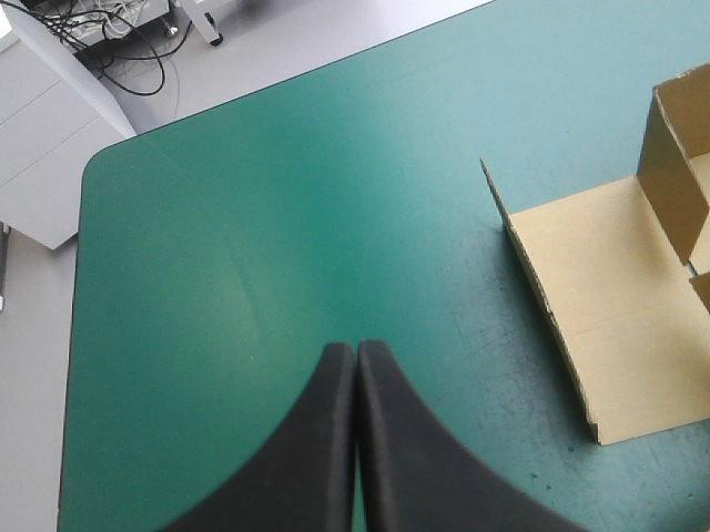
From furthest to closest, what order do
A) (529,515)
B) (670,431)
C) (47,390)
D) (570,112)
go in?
1. (47,390)
2. (570,112)
3. (670,431)
4. (529,515)

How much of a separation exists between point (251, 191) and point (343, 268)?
13.9cm

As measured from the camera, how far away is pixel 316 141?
1.818ft

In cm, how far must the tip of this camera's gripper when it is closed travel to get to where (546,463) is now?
29.5

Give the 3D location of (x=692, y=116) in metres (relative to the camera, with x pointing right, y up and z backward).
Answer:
(0.237, 0.085, -0.384)

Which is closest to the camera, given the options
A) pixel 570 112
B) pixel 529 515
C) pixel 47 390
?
pixel 529 515

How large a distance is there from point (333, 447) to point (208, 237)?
1.564 feet

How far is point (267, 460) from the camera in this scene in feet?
0.244

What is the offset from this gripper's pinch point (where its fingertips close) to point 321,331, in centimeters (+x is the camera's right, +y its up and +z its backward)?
(-2.6, -4.5, -33.0)

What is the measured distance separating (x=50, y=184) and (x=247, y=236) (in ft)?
4.232

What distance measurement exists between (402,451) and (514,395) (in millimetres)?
338

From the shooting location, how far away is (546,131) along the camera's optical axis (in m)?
0.479

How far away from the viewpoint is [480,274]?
434 mm

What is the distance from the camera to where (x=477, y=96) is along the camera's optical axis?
0.519 meters

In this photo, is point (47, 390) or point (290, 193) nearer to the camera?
point (290, 193)

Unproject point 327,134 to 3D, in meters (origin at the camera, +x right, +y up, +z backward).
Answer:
(-0.023, 0.106, -0.554)

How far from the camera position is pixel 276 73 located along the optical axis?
1.826m

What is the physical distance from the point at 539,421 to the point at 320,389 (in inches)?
12.76

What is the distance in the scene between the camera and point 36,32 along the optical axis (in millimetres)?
1545

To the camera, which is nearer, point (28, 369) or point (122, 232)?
point (122, 232)

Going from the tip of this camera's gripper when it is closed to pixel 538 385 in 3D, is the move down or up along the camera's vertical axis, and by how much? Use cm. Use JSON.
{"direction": "down", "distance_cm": 7.0}

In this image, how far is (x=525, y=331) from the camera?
404 millimetres

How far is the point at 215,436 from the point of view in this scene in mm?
434

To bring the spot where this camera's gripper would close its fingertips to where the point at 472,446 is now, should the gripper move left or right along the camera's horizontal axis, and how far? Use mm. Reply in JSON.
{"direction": "right", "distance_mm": 82}

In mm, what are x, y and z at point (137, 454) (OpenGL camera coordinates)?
(-172, -175, -446)

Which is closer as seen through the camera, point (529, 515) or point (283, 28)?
point (529, 515)

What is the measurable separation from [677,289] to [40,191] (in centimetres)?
161.3
